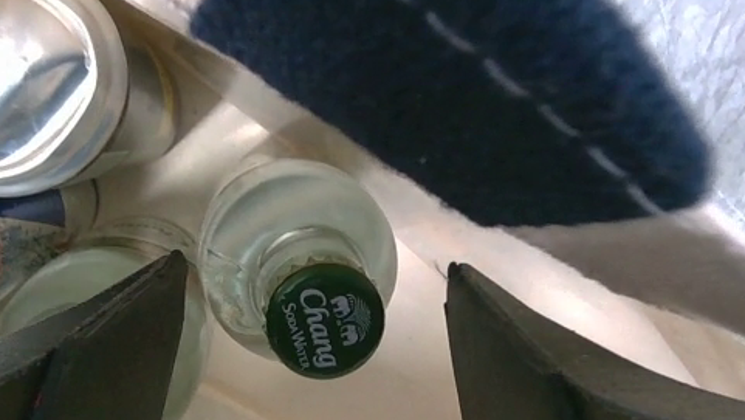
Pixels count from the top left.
- Is the green bottle cap at <326, 316> wider than 10 mm across? Yes or no?
- yes
- For reaching the green bottle cap at <326, 316>, does the green-capped Chang bottle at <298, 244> go up or down in the picture?
- down
